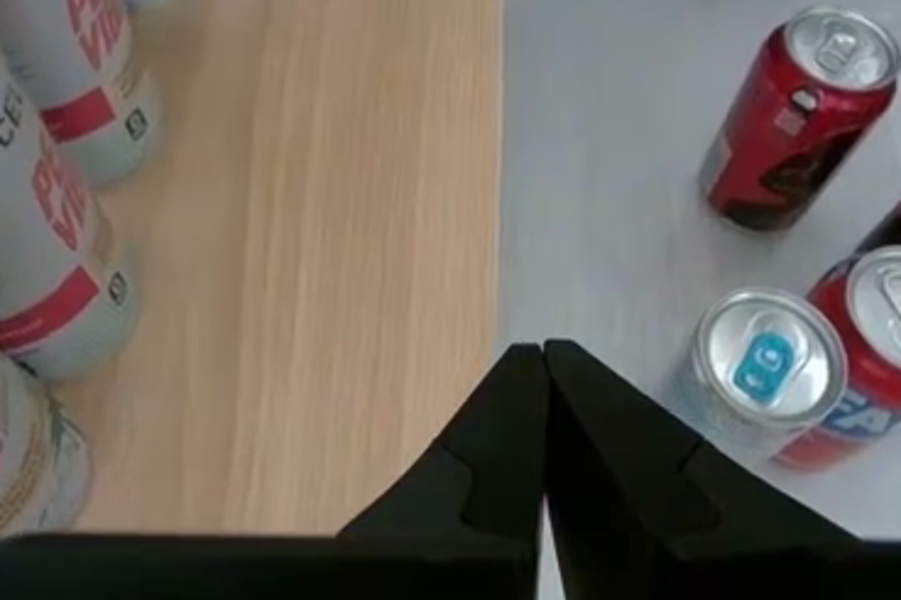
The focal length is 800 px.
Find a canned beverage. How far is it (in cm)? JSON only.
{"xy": [821, 84], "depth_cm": 35.8}
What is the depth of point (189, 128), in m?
0.293
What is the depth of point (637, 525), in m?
0.063
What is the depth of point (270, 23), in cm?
32.2
